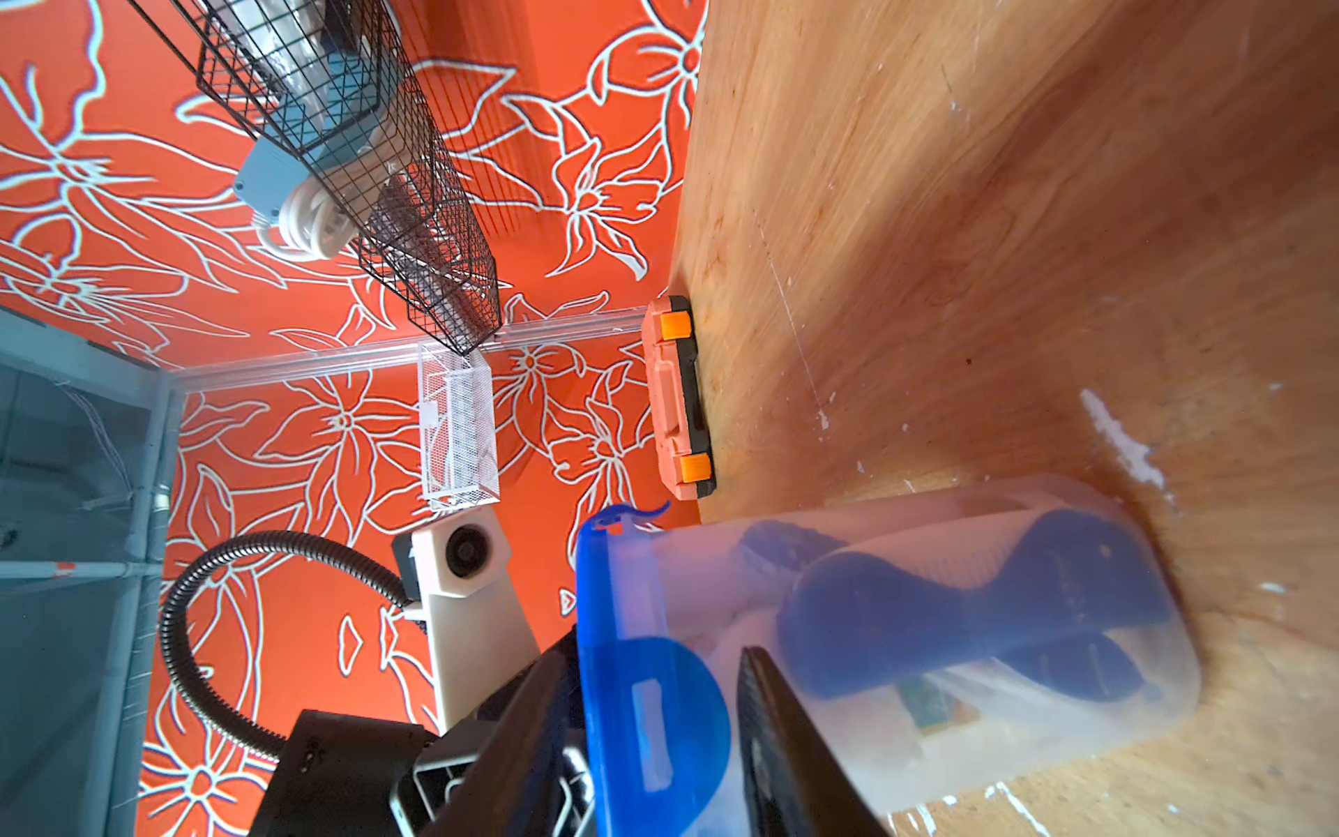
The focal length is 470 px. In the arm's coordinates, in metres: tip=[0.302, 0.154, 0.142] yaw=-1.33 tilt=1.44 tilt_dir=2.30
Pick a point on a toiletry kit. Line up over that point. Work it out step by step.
Toiletry kit: at (963, 615)
Going straight down, the gripper lands at: (673, 673)
Gap right in the picture ≈ -0.003 m
Gap up in the picture ≈ -0.008 m (measured parallel to the ground, though from here the point appears above the landing spot)
Picture right, in the arm's axes = (cos(yaw), sin(yaw)) = (cos(-1.33), sin(-1.33)) = (0.238, -0.971)
Picture up, in the arm's axes = (-sin(yaw), cos(yaw)) = (0.971, 0.238)
Move = gap right · picture right + gap up · picture up = -0.003 · (0.238, -0.971) + (-0.008) · (0.971, 0.238) = (-0.008, 0.001) m
Goal = tip + move = (0.302, 0.154) + (-0.008, 0.001) = (0.294, 0.155) m
Distance to move = √((-0.008)² + 0.001²) = 0.008 m
Lined up before the move (within 0.02 m)? 0.008 < 0.02, so yes
